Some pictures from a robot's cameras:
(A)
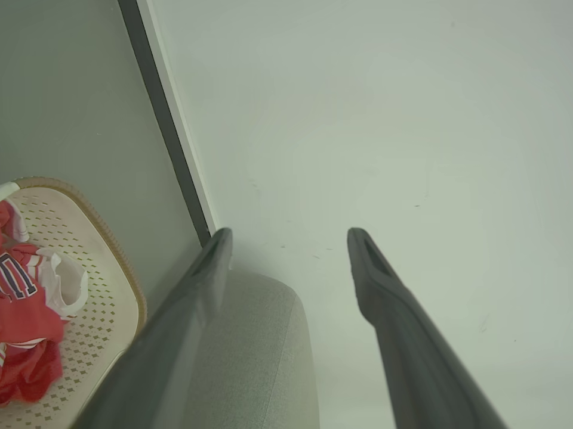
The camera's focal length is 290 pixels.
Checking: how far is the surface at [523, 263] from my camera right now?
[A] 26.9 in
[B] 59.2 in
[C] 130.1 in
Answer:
A
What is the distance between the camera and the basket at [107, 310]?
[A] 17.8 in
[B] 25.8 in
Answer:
A
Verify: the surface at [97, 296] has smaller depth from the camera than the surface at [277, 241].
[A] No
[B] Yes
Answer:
B
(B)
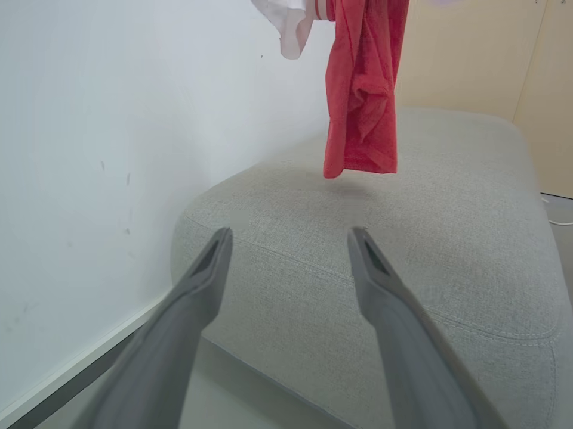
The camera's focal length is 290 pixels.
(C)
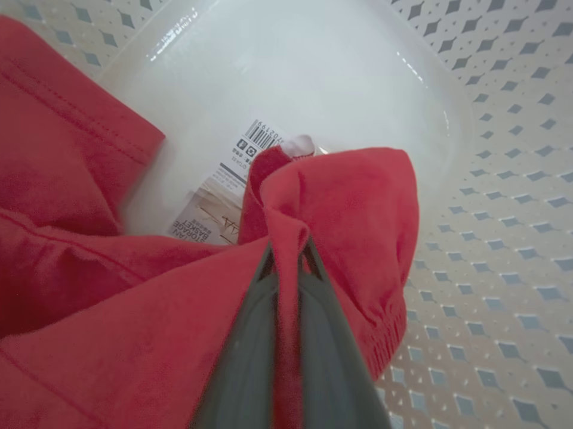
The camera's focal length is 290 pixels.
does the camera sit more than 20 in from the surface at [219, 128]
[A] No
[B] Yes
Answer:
A
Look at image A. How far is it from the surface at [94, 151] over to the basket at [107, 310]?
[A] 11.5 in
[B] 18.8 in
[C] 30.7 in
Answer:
A
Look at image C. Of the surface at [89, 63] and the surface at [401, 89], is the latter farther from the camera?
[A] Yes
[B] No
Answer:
A
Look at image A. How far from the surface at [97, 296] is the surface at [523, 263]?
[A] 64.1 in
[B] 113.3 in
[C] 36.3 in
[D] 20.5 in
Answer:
C
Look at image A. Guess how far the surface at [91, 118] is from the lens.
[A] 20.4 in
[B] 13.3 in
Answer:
A
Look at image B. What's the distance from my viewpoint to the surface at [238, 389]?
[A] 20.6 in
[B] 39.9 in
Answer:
A
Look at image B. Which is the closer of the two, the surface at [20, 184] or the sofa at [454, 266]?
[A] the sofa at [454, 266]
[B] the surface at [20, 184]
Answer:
A
